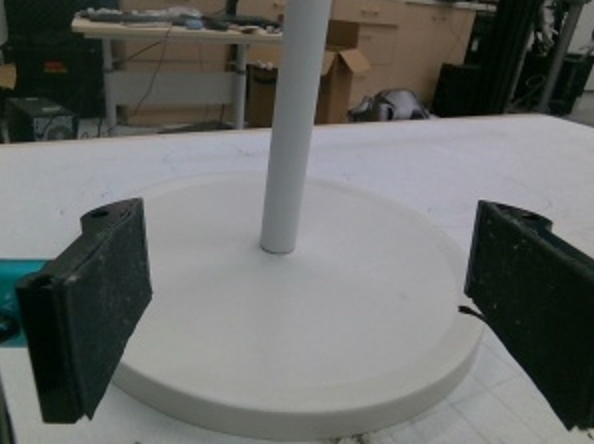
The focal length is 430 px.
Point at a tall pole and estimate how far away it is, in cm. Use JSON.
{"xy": [303, 83], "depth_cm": 19.1}
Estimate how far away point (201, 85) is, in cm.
201.0
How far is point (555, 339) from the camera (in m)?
0.074
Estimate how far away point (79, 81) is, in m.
2.602
